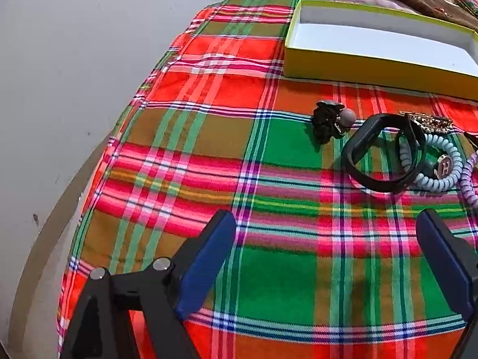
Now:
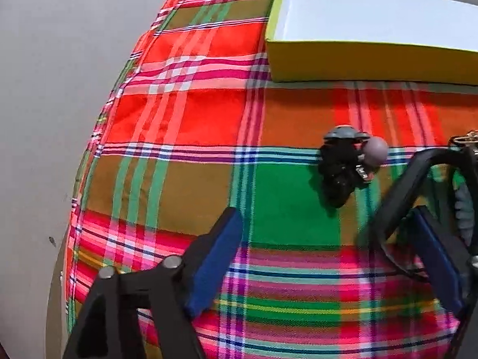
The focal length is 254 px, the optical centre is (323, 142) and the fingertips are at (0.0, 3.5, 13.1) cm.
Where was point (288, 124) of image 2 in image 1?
[293, 100]
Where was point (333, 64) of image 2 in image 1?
[326, 68]
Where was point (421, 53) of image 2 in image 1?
[383, 65]
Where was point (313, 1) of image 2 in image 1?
[316, 29]
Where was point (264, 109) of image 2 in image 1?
[277, 90]
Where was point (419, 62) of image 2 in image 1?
[382, 71]
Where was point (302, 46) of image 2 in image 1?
[305, 52]
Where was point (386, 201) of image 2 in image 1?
[352, 137]
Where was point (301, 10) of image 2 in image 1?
[306, 33]
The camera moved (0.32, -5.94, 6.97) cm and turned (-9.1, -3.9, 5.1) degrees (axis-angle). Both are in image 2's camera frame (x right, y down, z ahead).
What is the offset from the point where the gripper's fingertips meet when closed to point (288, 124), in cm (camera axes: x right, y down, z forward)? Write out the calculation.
Same point in image 1: (293, 100)
Lens distortion: small
Without the rotation = (293, 100) rotated by (9.1, 3.9, -5.1) degrees = (304, 60)
Disparity in y = 60 - 124 = -64 px
Pixels from centre = 60 - 142 = -82 px
Depth = (focal length * move down - pixels from centre * move ahead) / disparity = (254 * (-5.94) - (-82) * 6.97) / (-64) = (-1508.76 - (-571.54)) / (-64) = -937.22 / (-64) = 14.6 cm
Right of the camera = (x - centre x) * depth / focal length = (288 - 323) * 14.6 / 254 = -2.0 cm
Down from the camera = (y - centre y) * depth / focal length = (124 - 142) * 14.6 / 254 = -1.0 cm
Offset = (right, down, depth) - fingertips = (-2.0, -1.0, 14.6) - (0.0, 3.5, 13.1) = (-2.0, -4.5, 1.5) cm
Between the fingers? no
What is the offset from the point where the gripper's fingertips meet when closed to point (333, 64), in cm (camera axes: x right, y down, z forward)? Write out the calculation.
Same point in image 1: (326, 68)
Lens distortion: small
Without the rotation = (326, 68) rotated by (9.1, 3.9, -5.1) degrees = (335, 21)
Disparity in y = 21 - 64 = -43 px
Pixels from centre = 21 - 142 = -121 px
Depth = (focal length * move down - pixels from centre * move ahead) / disparity = (254 * (-5.94) - (-121) * 6.97) / (-43) = (-1508.76 - (-843.37)) / (-43) = -665.39 / (-43) = 15.5 cm
Right of the camera = (x - centre x) * depth / focal length = (333 - 323) * 15.5 / 254 = 0.6 cm
Down from the camera = (y - centre y) * depth / focal length = (64 - 142) * 15.5 / 254 = -4.8 cm
Offset = (right, down, depth) - fingertips = (0.6, -4.8, 15.5) - (0.0, 3.5, 13.1) = (0.6, -8.3, 2.4) cm
Between the fingers? no
